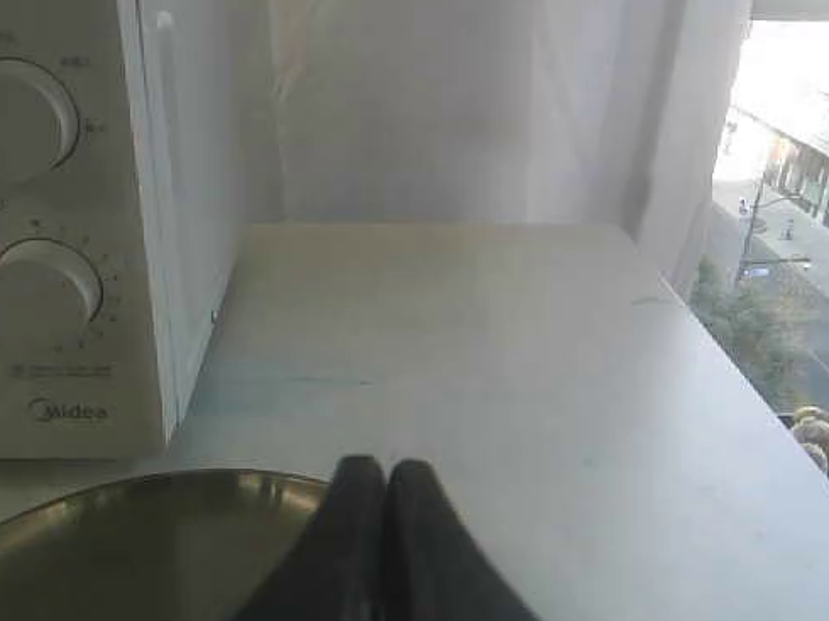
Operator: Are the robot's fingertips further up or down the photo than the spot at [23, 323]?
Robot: down
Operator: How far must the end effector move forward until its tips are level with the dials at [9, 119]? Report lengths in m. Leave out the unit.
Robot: 0.233
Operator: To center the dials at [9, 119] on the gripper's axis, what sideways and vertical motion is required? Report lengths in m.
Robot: left: 0.144 and up: 0.024
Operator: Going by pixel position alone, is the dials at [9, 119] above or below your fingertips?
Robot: above
